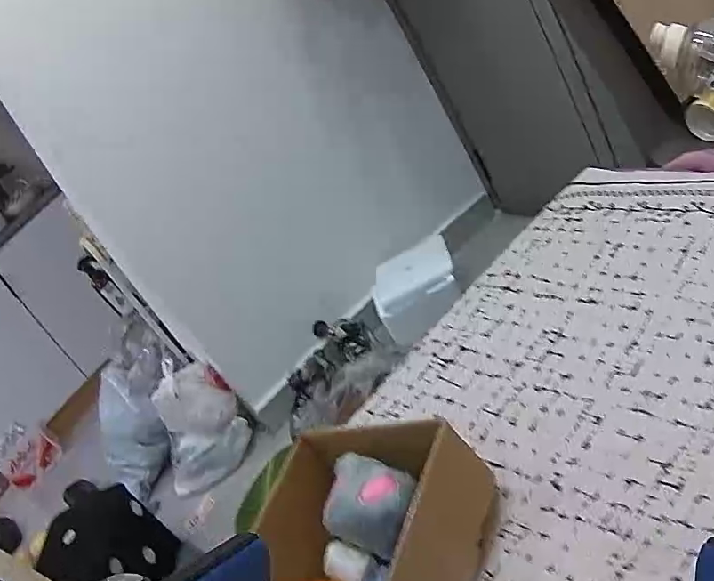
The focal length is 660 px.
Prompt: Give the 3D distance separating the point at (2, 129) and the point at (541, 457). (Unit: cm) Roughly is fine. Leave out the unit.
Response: 283

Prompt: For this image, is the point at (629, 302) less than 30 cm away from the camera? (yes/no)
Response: no

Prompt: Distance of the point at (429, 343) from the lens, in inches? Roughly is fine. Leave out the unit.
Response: 28

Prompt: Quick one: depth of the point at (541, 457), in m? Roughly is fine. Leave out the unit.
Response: 0.50

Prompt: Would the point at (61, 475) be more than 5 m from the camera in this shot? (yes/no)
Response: no

